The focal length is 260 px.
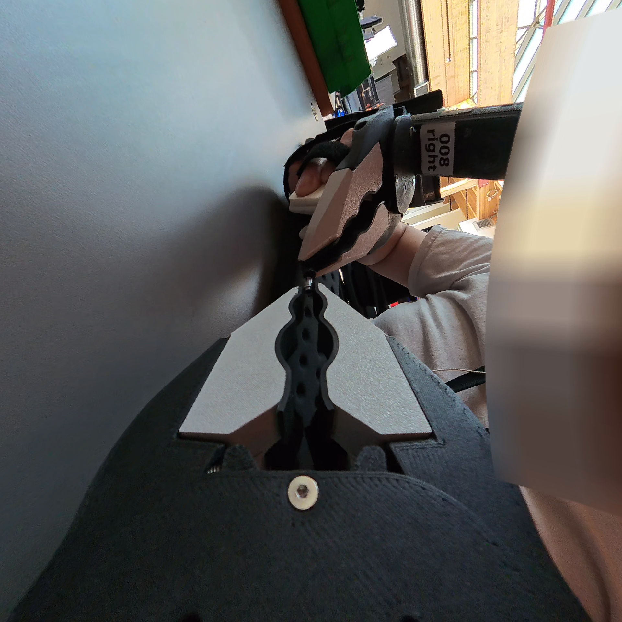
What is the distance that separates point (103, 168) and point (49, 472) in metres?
0.11

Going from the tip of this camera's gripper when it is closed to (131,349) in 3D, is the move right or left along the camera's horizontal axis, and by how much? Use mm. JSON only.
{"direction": "left", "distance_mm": 67}

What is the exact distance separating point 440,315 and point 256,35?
408 millimetres

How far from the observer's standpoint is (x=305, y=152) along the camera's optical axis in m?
0.22

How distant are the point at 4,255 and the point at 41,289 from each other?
12 mm

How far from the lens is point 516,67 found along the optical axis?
487.9 centimetres

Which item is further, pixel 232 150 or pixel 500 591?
pixel 232 150

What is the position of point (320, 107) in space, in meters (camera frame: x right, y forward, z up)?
(0.024, 0.629, 0.490)

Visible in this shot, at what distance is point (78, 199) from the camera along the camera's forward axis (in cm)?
9.5

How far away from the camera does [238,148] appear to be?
0.691 feet

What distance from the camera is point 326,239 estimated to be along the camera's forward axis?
155 mm

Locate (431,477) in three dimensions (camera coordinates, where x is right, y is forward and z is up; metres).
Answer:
(0.026, 0.056, -0.036)

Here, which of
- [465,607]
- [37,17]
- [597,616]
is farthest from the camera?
[597,616]

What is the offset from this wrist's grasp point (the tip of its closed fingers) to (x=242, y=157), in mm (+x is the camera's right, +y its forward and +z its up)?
(-55, 62, 112)

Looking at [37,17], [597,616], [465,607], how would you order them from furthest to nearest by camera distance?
[597,616]
[37,17]
[465,607]

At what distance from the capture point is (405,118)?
0.644ft

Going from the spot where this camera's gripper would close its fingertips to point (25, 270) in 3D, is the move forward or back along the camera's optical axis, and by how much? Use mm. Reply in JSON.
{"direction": "back", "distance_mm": 76}

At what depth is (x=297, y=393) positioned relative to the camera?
6.43 inches

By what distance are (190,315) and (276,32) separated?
510 mm

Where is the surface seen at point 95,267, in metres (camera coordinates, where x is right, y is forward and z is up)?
(-0.078, 0.094, 0.016)

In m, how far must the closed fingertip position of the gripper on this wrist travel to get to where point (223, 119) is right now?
0.16

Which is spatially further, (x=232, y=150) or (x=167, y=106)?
(x=232, y=150)

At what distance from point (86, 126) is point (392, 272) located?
465 millimetres

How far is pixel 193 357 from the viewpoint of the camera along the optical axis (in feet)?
0.41

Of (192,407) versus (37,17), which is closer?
(192,407)

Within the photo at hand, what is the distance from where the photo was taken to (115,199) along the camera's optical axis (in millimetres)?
107

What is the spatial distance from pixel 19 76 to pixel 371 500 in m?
0.16
